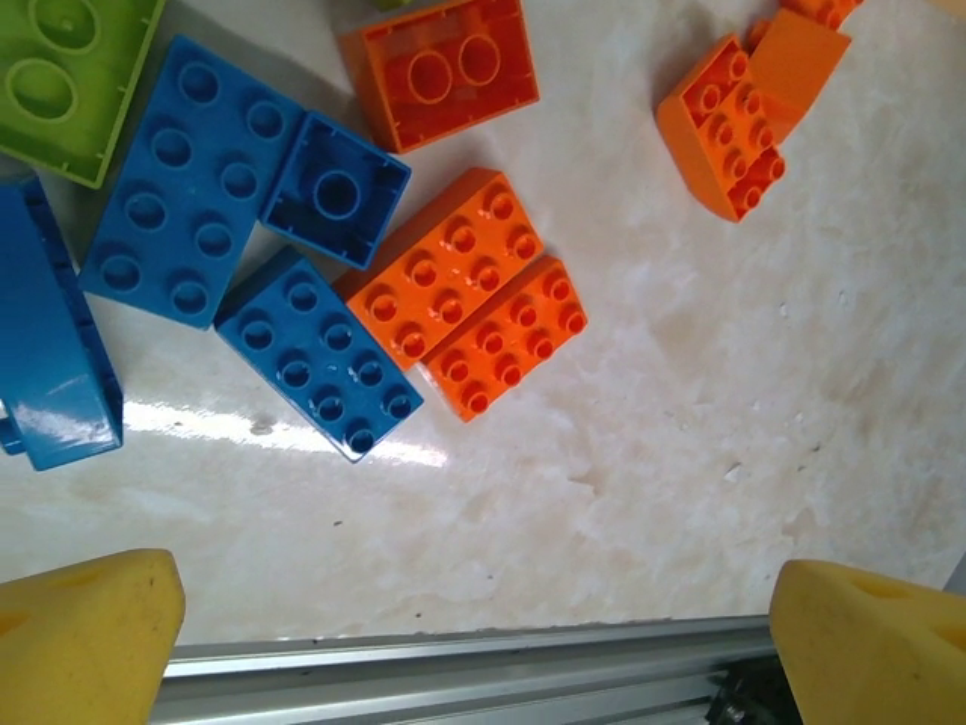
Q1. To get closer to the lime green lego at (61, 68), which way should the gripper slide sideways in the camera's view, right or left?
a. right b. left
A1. b

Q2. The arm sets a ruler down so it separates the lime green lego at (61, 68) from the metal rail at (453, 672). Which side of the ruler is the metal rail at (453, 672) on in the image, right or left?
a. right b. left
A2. a

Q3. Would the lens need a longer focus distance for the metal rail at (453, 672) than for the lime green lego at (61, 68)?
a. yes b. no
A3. a

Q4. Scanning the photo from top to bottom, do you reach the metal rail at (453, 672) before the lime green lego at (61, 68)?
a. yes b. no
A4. b

